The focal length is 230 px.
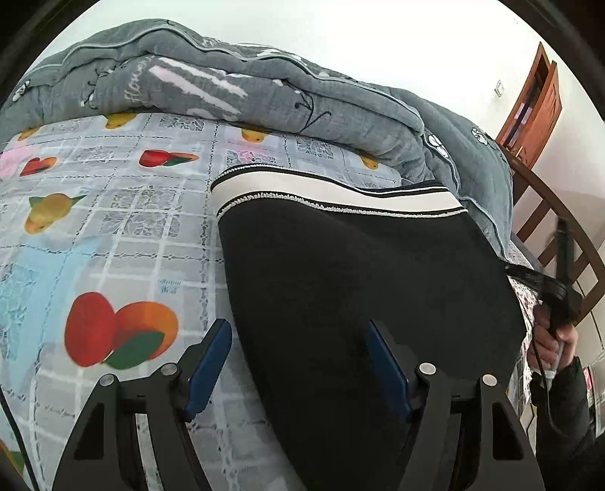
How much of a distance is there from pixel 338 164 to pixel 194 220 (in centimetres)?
31.5

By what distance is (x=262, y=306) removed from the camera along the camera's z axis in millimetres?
120

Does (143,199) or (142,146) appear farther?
(142,146)

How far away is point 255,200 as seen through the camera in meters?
0.15

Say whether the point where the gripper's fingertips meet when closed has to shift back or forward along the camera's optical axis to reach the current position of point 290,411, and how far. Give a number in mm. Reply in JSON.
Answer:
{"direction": "back", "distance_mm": 36}

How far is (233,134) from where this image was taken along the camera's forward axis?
0.33 metres

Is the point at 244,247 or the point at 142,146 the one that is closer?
the point at 244,247

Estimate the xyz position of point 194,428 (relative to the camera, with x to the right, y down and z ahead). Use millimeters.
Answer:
(-53, 85, 88)

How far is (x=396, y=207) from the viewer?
0.20 meters

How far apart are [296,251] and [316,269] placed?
0.053 feet

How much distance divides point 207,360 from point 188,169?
24.5 centimetres

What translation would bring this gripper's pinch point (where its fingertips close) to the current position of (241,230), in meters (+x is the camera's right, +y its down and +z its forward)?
(-0.036, -0.055, 0.013)

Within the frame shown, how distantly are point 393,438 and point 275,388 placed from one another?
6.6cm

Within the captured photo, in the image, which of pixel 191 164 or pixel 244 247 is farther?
pixel 191 164

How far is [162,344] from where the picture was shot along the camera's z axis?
113 millimetres

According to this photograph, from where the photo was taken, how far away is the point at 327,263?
13.7 centimetres

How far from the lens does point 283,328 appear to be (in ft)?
0.37

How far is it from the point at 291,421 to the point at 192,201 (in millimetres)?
207

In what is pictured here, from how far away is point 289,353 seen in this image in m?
0.11

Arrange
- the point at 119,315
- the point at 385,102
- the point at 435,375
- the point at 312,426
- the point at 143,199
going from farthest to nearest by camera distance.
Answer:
the point at 385,102
the point at 143,199
the point at 119,315
the point at 312,426
the point at 435,375

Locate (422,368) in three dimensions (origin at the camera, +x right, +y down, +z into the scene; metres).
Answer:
(0.046, 0.039, 0.071)

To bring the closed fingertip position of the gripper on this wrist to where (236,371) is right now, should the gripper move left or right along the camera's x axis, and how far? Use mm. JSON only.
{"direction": "left", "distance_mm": 35}

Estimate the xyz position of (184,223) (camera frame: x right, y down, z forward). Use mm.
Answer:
(-101, -34, 185)

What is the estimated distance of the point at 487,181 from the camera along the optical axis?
1.418 ft

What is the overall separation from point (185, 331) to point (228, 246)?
0.06 m

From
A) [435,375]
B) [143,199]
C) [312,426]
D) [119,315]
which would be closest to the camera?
[435,375]

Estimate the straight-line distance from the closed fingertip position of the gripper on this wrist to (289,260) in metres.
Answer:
0.04
